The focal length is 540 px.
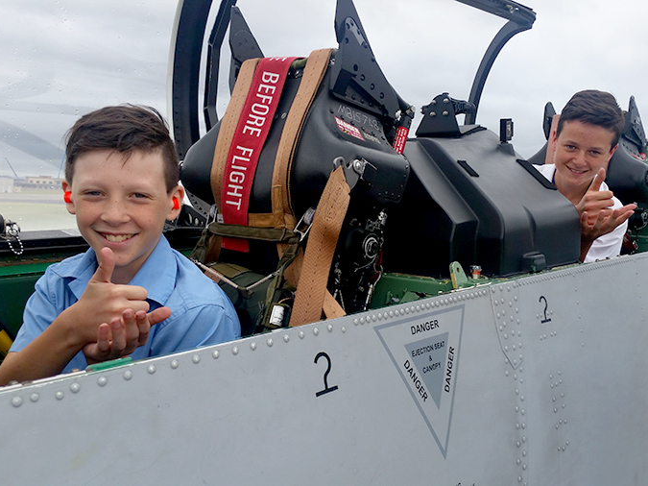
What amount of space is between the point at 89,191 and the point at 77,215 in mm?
49

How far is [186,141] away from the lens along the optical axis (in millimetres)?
2277

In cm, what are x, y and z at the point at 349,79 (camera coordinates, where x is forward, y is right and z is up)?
(136, 7, 41)

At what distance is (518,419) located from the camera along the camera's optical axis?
1.17 m

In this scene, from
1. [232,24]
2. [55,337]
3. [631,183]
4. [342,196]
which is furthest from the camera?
[631,183]

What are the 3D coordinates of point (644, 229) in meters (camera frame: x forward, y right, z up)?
(2.69, 1.66, 0.07)

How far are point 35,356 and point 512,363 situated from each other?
92cm

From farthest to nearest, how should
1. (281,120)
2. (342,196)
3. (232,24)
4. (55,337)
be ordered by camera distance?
1. (232,24)
2. (281,120)
3. (342,196)
4. (55,337)

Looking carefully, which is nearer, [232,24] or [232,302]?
[232,302]

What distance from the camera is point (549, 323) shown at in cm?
130

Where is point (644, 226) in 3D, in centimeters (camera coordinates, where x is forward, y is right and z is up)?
(259, 160, 8)

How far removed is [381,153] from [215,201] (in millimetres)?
462

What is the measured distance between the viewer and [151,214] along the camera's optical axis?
90 centimetres

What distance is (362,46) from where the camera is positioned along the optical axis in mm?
1369

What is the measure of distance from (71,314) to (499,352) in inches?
32.9

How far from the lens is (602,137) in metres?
1.98

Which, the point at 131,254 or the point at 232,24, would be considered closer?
the point at 131,254

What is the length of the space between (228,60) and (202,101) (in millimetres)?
200

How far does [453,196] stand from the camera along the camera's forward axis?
5.10ft

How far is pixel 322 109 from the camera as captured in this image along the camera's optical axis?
4.30ft

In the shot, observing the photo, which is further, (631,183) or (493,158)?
(631,183)

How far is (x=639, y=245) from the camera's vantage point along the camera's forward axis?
263cm

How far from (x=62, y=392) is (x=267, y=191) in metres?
0.79
